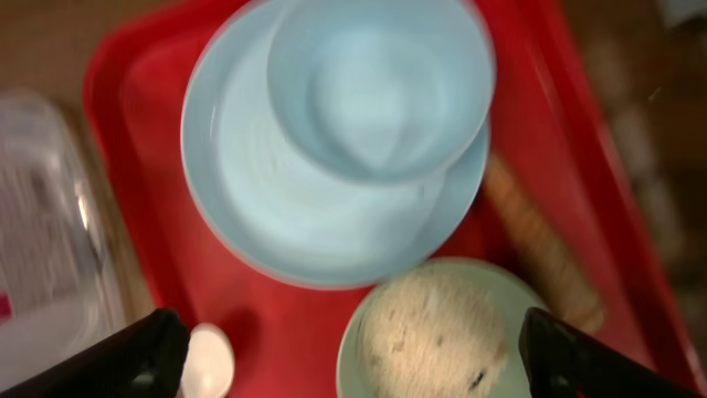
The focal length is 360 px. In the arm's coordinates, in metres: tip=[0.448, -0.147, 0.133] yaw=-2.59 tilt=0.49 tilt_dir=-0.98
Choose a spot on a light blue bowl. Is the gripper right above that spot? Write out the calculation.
Light blue bowl: pixel (381, 66)
Spot straight below the gripper: (356, 262)
Error right in the image ≈ 0.015 m
Error up in the image ≈ 0.124 m
Image right, in the arm's axes = (cos(yaw), sin(yaw)) = (cos(-2.59), sin(-2.59)) = (-0.852, -0.524)
Image up, in the arm's axes = (-sin(yaw), cos(yaw)) = (0.524, -0.852)
Move = error right · image right + error up · image up = 0.015 · (-0.852, -0.524) + 0.124 · (0.524, -0.852) = (0.052, -0.114) m
Target = tip + move = (0.448, -0.147) + (0.052, -0.114) = (0.500, -0.261) m
Length of the move = √(0.052² + (-0.114)²) = 0.125 m
Lined up (within 0.02 m)? 0.125 ≥ 0.02, so no
